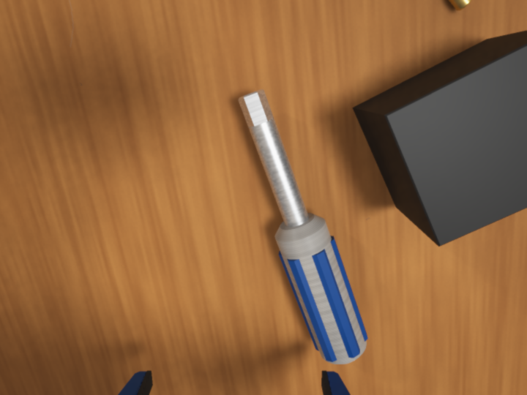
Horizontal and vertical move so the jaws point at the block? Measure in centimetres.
Right by 6.0 centimetres and up by 9.1 centimetres.
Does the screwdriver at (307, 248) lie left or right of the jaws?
Right.
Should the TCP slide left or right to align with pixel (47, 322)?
Left.
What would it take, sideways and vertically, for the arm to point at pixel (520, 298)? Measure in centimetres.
Right by 11.6 centimetres and up by 2.2 centimetres.
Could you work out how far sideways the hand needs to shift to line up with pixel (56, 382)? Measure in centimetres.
Left by 8.2 centimetres.
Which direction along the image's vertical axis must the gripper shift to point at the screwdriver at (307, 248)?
Up.
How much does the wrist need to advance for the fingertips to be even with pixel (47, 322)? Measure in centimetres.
2.0 centimetres.
